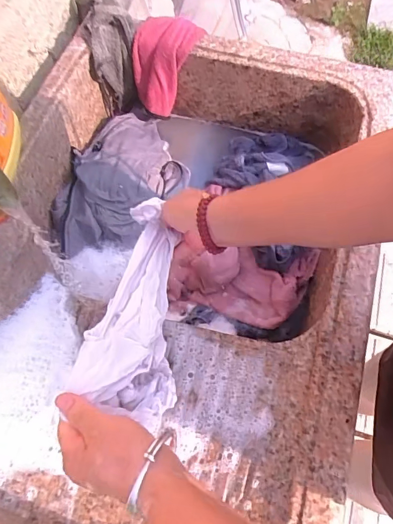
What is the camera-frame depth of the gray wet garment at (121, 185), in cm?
67.3
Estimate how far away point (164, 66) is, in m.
0.637
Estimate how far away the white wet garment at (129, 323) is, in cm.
43.8
